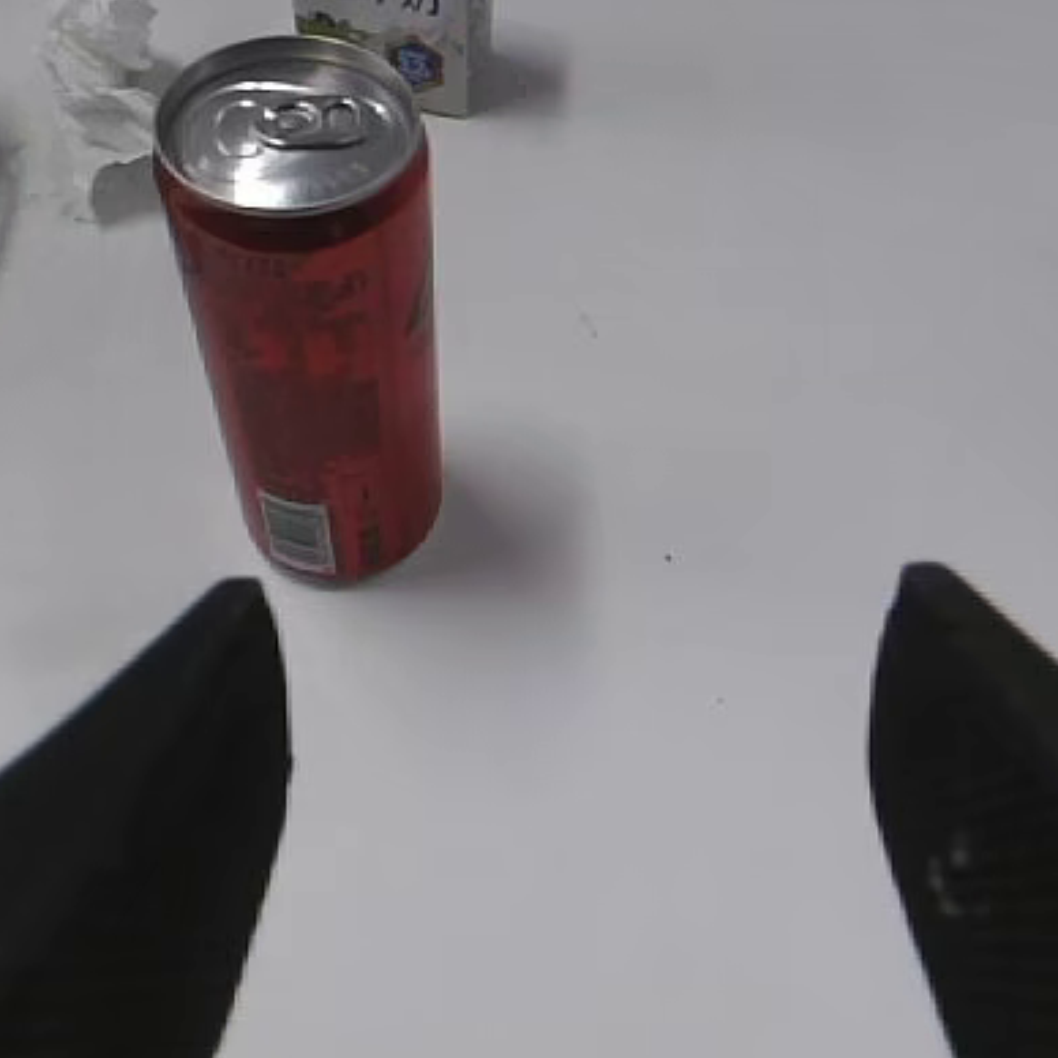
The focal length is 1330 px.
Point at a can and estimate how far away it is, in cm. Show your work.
Pixel: (290, 140)
Edges: (196, 337), (431, 278)
Apparent span = sqrt((431 - 196)**2 + (337 - 278)**2) = 242 px
Physical span ~ 5.0 cm
Depth = focal length * physical span / apparent span = 1330 * 5.0 / 242 = 27.5 cm
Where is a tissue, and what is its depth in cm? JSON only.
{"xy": [96, 25], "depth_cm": 44.9}
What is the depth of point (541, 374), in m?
0.400
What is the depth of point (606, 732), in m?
0.330
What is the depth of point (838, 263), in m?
0.436
